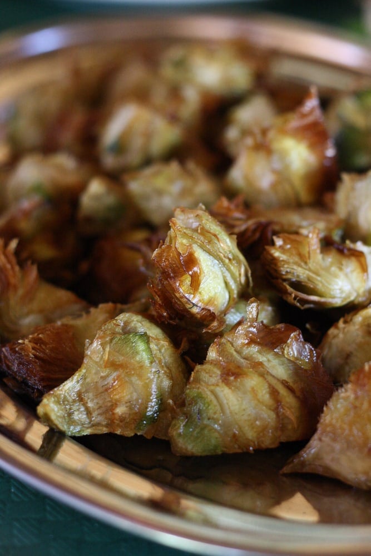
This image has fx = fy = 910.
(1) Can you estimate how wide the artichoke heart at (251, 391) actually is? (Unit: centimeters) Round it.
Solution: roughly 3 centimeters
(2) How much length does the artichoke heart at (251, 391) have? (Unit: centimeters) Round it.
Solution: roughly 4 centimeters
